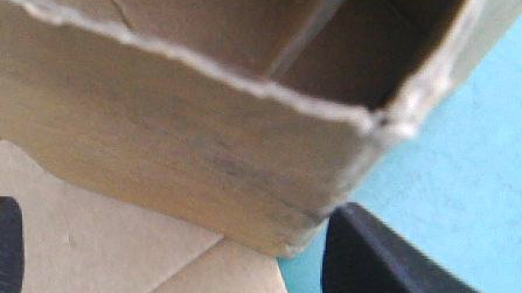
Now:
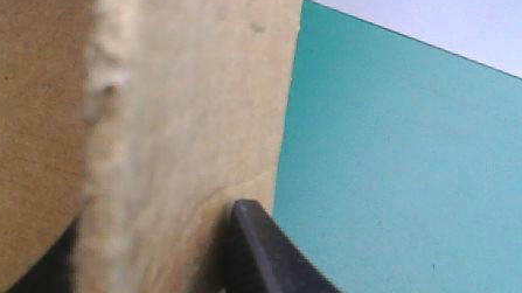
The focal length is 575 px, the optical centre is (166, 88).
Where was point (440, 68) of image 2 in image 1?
out of view
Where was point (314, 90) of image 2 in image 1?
out of view
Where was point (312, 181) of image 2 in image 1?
out of view
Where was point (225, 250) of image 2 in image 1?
on the gripper
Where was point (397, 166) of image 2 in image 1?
out of view
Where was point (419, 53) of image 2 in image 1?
out of view
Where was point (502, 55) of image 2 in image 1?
out of view
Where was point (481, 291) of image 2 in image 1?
out of view
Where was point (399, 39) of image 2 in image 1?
out of view
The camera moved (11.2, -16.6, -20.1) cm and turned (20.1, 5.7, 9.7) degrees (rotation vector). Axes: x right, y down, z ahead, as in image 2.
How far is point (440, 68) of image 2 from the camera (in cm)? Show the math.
Same point in image 1: out of view, so can't triangulate
Estimated depth: about 57.0 cm
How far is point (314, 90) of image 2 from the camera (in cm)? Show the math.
Same point in image 1: out of view, so can't triangulate
Estimated depth: about 57.7 cm
